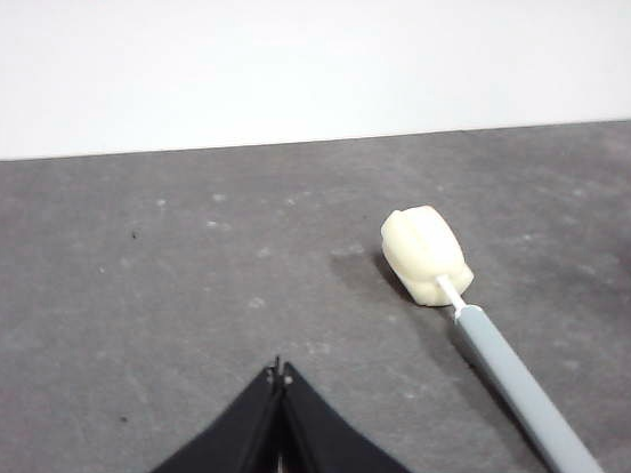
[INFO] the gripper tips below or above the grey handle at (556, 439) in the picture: Above
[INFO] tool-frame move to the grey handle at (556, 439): Right 5.6 inches, down 3.9 inches, forward 4.1 inches
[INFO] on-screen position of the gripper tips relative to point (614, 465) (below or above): Above
